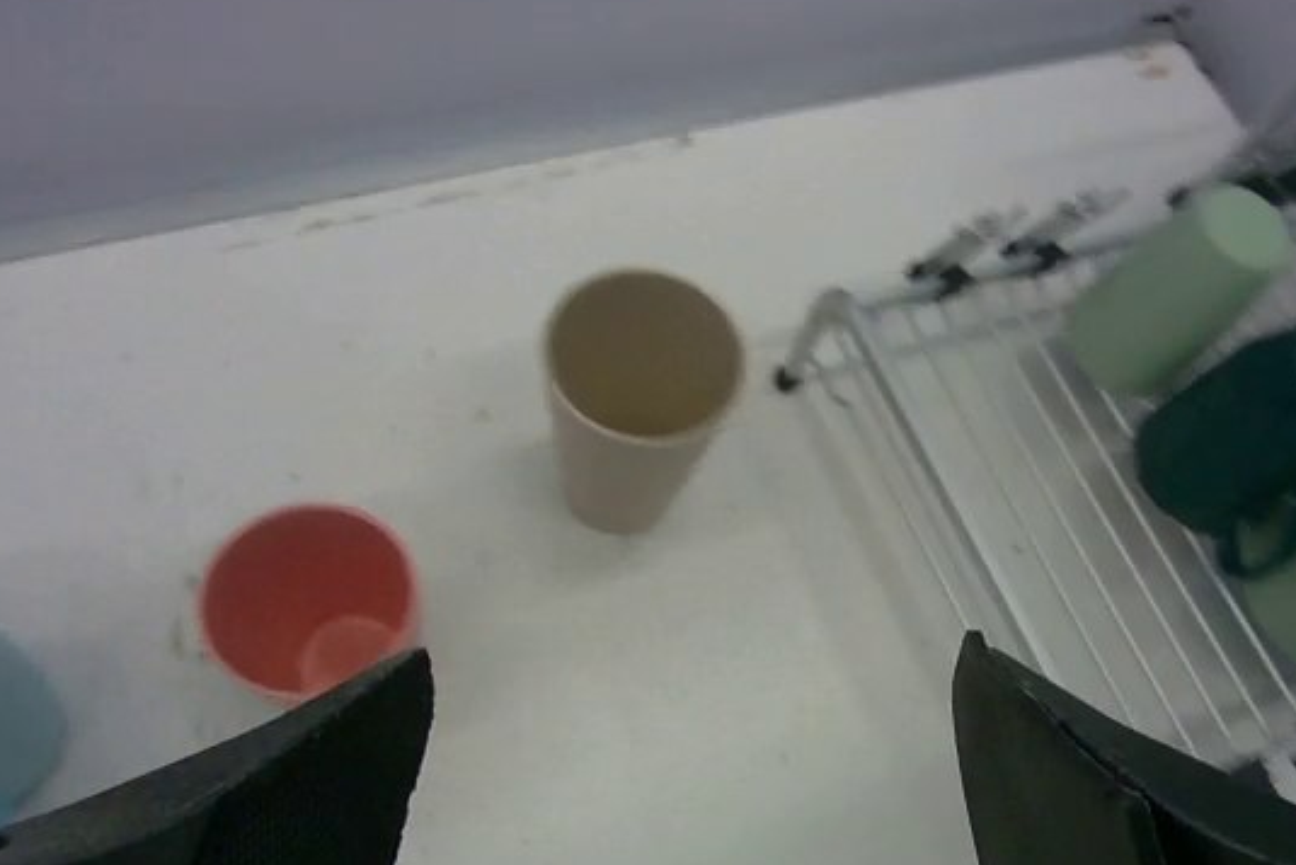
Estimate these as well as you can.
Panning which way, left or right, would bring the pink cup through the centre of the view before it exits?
left
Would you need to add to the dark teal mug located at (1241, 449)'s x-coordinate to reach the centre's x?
no
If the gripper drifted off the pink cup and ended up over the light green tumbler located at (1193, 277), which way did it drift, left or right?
right
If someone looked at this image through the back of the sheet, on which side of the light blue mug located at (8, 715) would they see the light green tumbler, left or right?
left
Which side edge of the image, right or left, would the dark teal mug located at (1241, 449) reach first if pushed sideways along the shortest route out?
right
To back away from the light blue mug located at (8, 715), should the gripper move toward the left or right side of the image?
right
